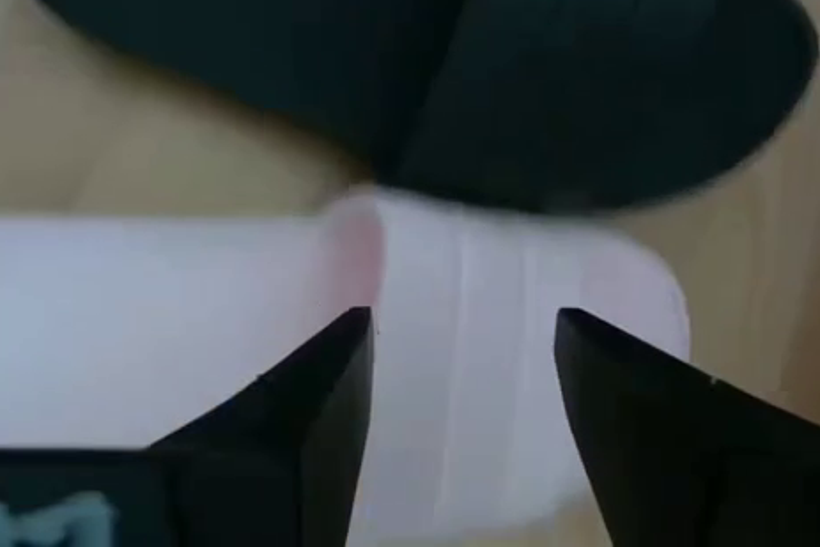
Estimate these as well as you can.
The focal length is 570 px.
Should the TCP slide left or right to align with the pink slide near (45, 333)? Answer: left
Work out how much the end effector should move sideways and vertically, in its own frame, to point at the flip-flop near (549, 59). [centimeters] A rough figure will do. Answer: 3 right, then 5 up
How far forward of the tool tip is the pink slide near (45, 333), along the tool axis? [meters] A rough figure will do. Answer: 0.04
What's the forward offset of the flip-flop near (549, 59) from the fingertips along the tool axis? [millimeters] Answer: 60
